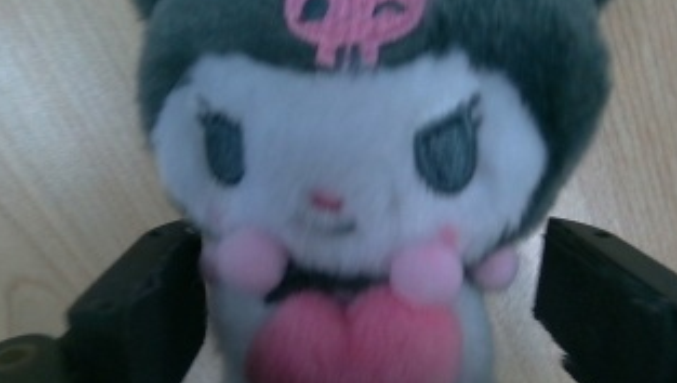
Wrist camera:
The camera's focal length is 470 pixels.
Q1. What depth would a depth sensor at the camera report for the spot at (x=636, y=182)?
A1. ~0.11 meters.

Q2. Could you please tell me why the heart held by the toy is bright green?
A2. The heart is actually pink, not green.

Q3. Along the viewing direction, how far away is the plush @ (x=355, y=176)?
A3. ~0.06 meters.

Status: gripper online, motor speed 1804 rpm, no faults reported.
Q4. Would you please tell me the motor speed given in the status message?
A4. The motor speed is 1804 rpm.

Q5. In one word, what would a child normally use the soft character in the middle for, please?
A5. Cuddling

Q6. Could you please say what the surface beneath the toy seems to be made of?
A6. It seems to be made of light-coloured wood or a wood-look material.

